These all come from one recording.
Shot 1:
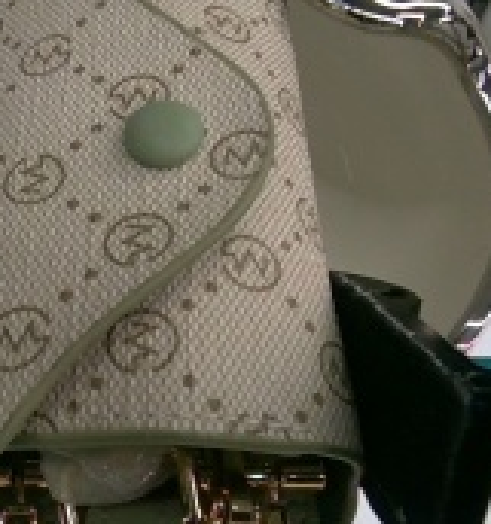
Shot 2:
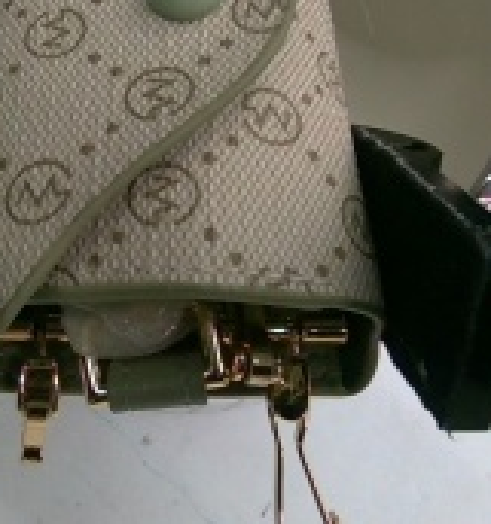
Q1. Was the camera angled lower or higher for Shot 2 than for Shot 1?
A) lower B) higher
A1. A

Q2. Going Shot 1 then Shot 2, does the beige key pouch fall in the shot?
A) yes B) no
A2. B

